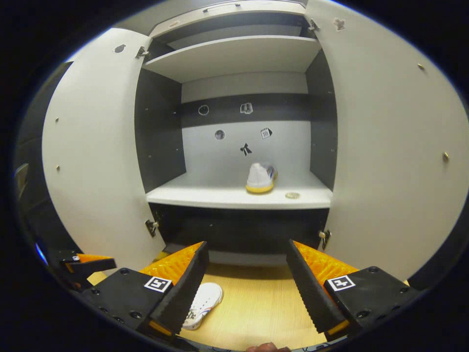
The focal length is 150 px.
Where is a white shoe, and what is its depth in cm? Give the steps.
Location: (263, 172)
Endpoints: (248, 175), (273, 181)
Span in pixels = √((273 - 248)² + (181 - 175)²) = 26 px
Real span ≈ 5.6 cm
Depth = focal length × real span / span in pixels = 150 × 5.6 / 26 = 32.3 cm
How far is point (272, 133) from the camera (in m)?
0.511
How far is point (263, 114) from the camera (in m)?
0.493
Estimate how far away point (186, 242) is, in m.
0.416
